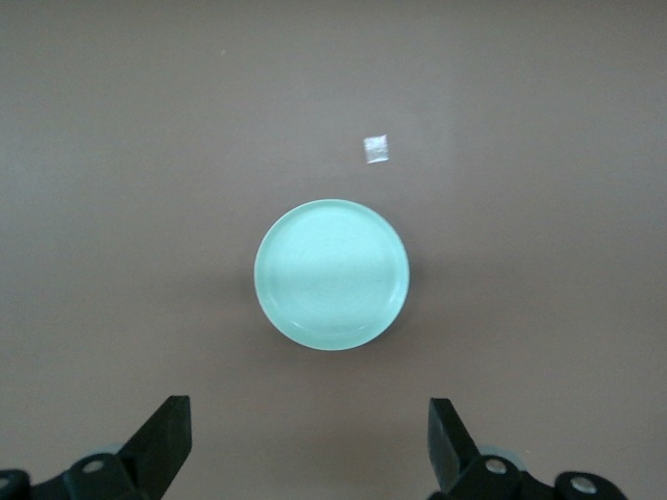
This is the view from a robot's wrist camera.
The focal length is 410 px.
Find the distance between the green plate at x=331, y=275 and pixel x=326, y=154. -> Approximately 14.5 centimeters.
From this vantage point, how far off is the green plate at x=331, y=275? -> 49.8 centimeters or so.
Pixel x=72, y=452 is how far from pixel x=377, y=270? -> They're about 48.0 centimeters apart.
Could you work out the distance between pixel x=89, y=220 and pixel x=99, y=94? -> Roughly 15.1 centimeters.
Depth to pixel x=72, y=452, please. -> Its depth is about 54.2 centimeters.
